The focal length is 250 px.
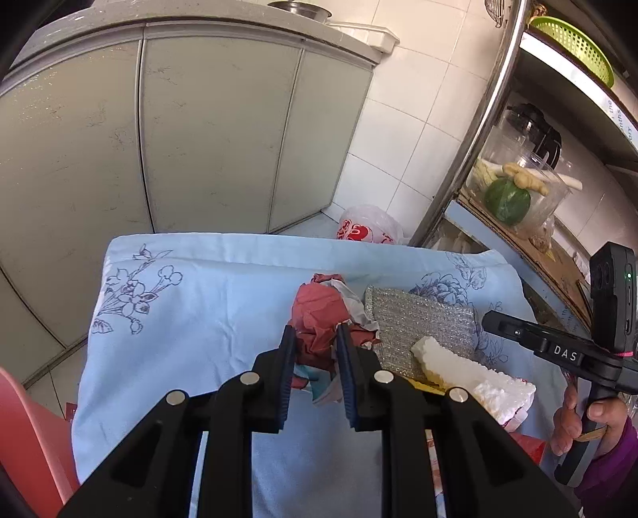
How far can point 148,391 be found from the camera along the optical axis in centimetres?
11.3

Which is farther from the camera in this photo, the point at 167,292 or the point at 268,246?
the point at 268,246

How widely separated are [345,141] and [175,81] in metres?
0.694

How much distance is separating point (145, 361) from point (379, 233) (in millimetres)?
797

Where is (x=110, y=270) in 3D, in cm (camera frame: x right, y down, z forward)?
(-16.4, 0.0, 14.4)

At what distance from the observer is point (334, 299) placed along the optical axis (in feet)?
0.459

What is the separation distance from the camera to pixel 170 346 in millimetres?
137

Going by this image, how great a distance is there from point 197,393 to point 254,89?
1.935 ft

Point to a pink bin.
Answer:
(28, 446)

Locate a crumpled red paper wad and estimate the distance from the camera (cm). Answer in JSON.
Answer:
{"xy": [319, 319], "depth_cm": 13.3}

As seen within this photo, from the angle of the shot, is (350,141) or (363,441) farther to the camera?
(350,141)

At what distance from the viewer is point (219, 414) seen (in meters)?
0.060

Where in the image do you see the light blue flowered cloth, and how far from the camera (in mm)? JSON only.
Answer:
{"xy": [191, 303], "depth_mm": 160}

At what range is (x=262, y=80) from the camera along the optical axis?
1.432 ft

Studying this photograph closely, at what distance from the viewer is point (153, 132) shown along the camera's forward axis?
0.340m

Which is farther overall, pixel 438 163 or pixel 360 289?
pixel 438 163

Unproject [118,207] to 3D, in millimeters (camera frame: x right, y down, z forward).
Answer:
(-408, -130, 370)

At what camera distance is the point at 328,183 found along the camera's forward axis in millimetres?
980

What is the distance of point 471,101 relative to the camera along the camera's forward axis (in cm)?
52.4

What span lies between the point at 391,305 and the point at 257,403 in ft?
0.509
